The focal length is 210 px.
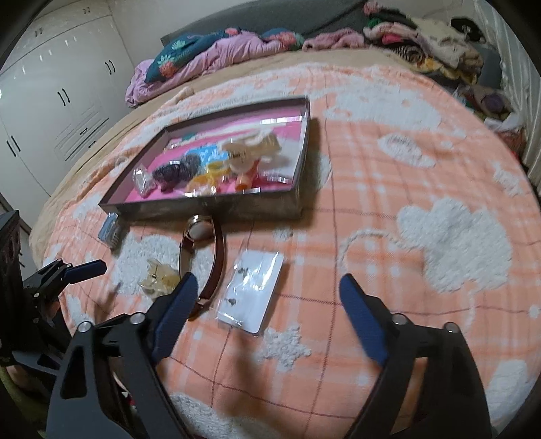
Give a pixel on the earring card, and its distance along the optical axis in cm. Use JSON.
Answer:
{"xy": [252, 292], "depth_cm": 14.9}

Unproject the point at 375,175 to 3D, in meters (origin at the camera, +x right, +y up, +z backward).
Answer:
(0.110, 0.048, -0.190)

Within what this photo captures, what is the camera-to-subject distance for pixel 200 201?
184 millimetres

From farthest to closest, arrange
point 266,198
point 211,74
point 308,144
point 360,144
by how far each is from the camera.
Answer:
point 211,74
point 308,144
point 360,144
point 266,198

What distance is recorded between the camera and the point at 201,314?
0.513 ft

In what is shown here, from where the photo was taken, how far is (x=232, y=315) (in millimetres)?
142

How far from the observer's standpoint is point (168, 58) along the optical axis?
1025mm

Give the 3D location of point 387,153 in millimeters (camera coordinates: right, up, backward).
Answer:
(141, 82, -209)

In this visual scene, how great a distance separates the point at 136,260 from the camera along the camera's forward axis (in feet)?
0.69

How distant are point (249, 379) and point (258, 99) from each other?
0.51m

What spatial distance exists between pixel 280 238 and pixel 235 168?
0.302 ft

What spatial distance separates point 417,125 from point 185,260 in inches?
14.46

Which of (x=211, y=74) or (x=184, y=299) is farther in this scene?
(x=211, y=74)

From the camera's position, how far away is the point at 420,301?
11.5cm

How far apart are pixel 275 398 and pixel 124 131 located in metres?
1.08

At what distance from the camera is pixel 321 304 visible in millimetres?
135

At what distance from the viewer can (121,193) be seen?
0.937 ft

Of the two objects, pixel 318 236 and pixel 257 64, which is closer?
pixel 318 236
